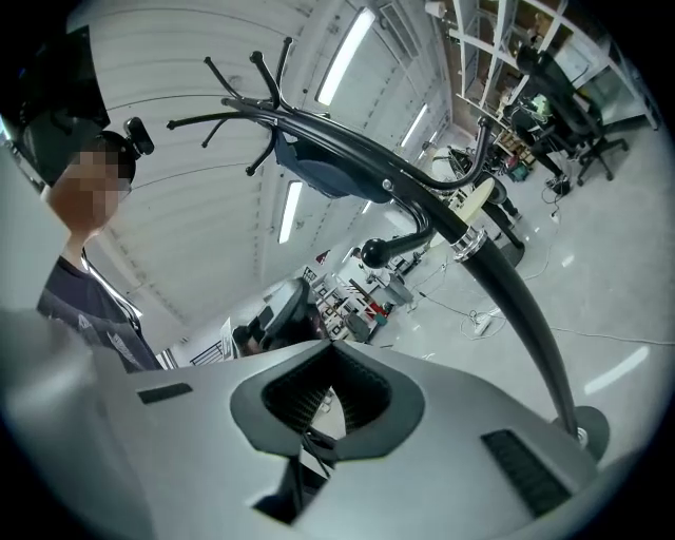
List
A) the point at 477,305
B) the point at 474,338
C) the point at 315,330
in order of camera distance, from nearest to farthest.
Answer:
the point at 315,330 → the point at 474,338 → the point at 477,305

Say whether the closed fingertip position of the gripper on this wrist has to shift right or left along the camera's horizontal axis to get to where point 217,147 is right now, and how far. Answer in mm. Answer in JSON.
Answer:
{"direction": "left", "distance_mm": 1157}

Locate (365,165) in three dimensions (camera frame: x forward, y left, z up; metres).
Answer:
(0.189, -0.040, 0.133)

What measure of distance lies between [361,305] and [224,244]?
3.090 meters

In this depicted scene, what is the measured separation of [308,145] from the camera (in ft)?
0.746

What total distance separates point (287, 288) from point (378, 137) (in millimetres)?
3972

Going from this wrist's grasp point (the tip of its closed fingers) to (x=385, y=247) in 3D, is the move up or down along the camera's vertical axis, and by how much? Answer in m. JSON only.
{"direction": "up", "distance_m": 0.067}

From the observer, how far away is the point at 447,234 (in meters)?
0.168

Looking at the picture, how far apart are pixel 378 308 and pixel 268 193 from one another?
326.5 cm

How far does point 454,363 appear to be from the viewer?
1.033 metres

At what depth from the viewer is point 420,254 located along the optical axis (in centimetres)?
467.0

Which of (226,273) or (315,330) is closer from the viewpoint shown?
(315,330)

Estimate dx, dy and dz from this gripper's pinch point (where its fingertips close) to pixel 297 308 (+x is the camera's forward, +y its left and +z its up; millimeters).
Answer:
(94, 42, -3)

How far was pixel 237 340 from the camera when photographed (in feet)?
0.624

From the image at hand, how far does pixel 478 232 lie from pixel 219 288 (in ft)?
11.722

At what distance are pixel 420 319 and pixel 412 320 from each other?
8.09 inches

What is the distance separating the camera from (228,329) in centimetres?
21.0

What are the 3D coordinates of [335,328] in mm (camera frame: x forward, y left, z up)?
(3168, -8, -1310)

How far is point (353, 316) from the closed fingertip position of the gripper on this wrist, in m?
2.302

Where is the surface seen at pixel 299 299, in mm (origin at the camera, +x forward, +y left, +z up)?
(197, 46, -43)

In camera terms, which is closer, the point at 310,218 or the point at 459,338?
the point at 459,338

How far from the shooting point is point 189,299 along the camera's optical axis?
2.163m

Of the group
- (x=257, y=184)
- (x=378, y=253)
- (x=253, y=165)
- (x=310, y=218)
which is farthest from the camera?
(x=310, y=218)

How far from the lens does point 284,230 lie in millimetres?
2492

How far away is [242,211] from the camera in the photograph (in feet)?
6.595

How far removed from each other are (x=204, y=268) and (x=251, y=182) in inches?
60.05

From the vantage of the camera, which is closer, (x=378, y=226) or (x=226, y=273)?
(x=226, y=273)
